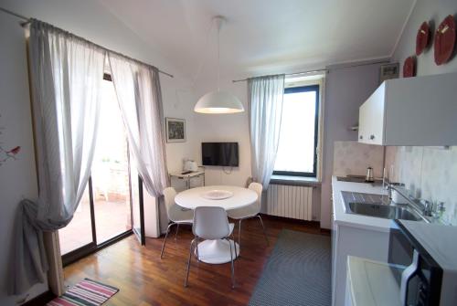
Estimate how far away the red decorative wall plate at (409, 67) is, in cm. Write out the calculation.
Edges: (410, 56), (409, 77)
Physical size ≈ 18.5 cm
Apparent size = √((410 − 409)² + (77 − 56)²) = 21 px
Focal length ≈ 210 px
Distance = focal length × physical size / apparent size = 210 × 18.5 / 21 = 185.0 cm
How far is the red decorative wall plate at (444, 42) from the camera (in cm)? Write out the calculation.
Edges: (446, 16), (446, 63)
Physical size ≈ 26.8 cm
Apparent size = 63 − 16 = 47 px
Distance = focal length × physical size / apparent size = 210 × 26.8 / 47 = 119.7 cm
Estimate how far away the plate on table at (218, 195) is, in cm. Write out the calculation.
Edges: (203, 194), (233, 194)
Physical size ≈ 36.9 cm
Apparent size = 233 − 203 = 30 px
Distance = focal length × physical size / apparent size = 210 × 36.9 / 30 = 258.3 cm
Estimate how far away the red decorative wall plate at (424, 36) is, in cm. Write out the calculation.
Edges: (424, 21), (420, 54)
Physical size ≈ 24.5 cm
Apparent size = √((424 − 420)² + (54 − 21)²) = 33 px
Distance = focal length × physical size / apparent size = 210 × 24.5 / 33 = 155.9 cm
